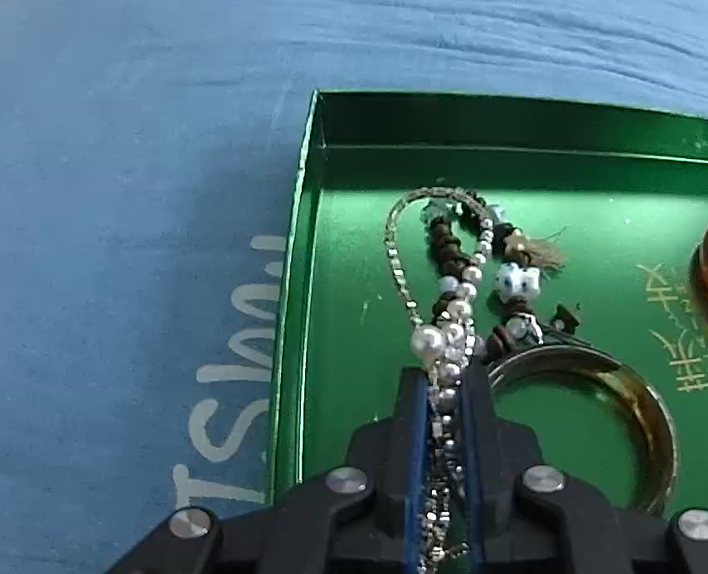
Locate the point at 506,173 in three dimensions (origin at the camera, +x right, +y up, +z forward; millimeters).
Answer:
(72, 54, 230)

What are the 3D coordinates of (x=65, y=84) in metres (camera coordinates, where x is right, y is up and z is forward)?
(-0.216, 0.137, 0.305)

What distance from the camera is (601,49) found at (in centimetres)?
32.0

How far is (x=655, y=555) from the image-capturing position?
5.7 cm

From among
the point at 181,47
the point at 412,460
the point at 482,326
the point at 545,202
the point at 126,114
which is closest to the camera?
the point at 412,460

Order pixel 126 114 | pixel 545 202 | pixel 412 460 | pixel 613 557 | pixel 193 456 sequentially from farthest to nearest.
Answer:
pixel 126 114 → pixel 545 202 → pixel 193 456 → pixel 412 460 → pixel 613 557

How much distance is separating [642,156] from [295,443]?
0.737 feet

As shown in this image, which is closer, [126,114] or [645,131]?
[645,131]

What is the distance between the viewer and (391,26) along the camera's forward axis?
32.8 cm

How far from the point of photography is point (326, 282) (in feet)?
0.647

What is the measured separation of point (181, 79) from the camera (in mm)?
293

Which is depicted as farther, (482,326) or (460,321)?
(482,326)

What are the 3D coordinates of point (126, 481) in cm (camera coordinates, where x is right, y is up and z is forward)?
(-8.0, -6.7, 15.3)

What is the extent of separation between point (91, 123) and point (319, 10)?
188 mm

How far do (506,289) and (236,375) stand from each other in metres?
0.102

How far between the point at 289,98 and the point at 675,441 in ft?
0.825

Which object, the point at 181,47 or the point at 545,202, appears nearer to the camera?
the point at 545,202

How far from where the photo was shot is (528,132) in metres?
0.231

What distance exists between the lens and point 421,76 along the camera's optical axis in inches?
11.22

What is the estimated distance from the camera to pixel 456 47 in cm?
30.8

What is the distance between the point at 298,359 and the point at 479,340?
0.062 meters

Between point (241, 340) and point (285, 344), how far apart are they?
0.133ft

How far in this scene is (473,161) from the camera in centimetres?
23.5
